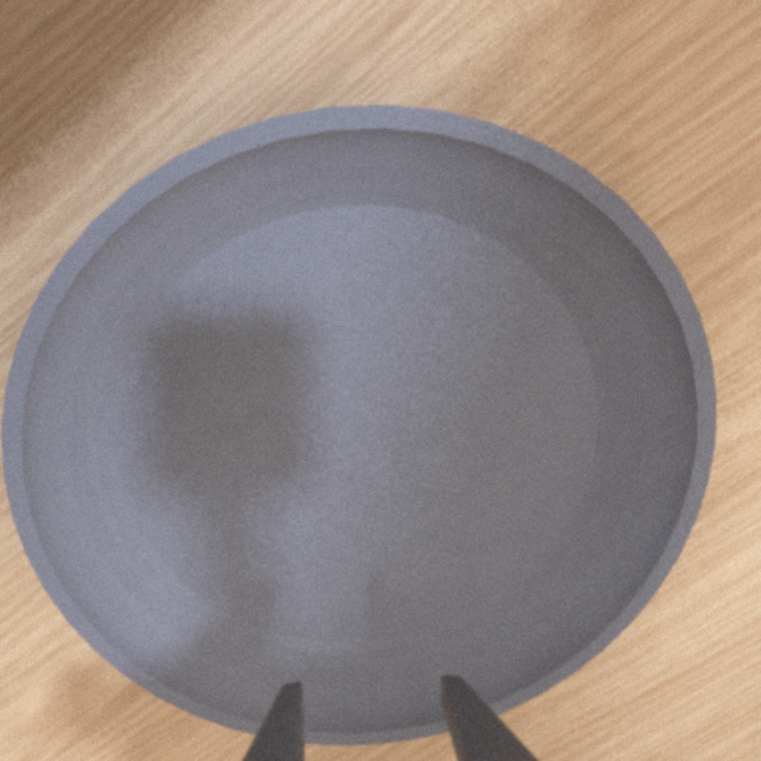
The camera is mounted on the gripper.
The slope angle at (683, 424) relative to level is 54°.
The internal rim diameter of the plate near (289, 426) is 176 mm.
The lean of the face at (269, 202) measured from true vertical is 57°.
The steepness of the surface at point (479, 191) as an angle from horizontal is 36°.
